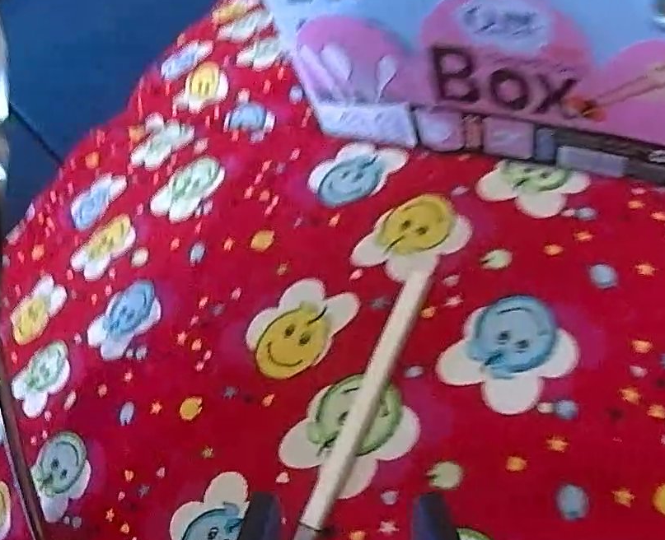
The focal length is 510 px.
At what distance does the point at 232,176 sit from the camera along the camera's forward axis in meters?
0.239

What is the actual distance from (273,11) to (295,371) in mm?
145

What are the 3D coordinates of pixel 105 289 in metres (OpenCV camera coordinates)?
(-0.110, 0.006, 0.229)

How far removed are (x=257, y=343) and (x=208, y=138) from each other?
0.143 metres

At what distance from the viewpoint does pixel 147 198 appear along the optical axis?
258 mm

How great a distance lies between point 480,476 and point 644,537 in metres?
0.051

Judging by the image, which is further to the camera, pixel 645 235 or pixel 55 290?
pixel 55 290

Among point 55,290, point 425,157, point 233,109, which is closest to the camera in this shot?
point 425,157

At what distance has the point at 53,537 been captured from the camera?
16.1 cm

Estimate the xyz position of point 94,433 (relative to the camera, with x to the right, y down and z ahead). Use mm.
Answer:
(-98, 63, 183)

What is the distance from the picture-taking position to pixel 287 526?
0.449ft

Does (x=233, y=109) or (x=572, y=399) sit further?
(x=233, y=109)

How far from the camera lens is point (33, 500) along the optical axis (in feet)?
0.499

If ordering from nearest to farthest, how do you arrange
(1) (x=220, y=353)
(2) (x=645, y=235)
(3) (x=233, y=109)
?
(2) (x=645, y=235), (1) (x=220, y=353), (3) (x=233, y=109)

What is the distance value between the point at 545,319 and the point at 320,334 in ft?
0.246

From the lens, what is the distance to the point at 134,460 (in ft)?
0.555

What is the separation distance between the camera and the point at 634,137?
15.9cm

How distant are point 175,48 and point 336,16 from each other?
24.3 cm

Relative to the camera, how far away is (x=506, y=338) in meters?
0.150

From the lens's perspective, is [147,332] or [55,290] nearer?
[147,332]

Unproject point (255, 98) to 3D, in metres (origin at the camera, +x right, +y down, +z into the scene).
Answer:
(-0.048, -0.109, 0.302)

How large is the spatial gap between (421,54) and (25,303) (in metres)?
0.238

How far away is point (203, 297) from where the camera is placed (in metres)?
0.202
